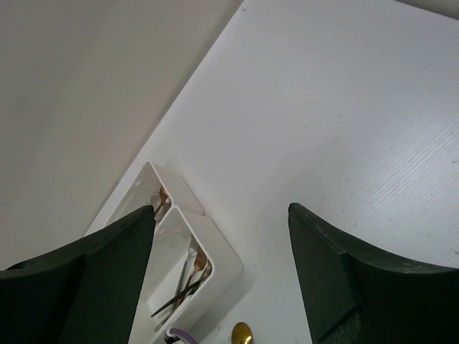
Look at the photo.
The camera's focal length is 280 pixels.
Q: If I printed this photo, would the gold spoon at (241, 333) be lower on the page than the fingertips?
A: yes
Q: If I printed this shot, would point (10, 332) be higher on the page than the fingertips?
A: no
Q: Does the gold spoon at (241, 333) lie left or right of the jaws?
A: right
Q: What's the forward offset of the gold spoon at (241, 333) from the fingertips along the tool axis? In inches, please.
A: approx. 0.4 inches
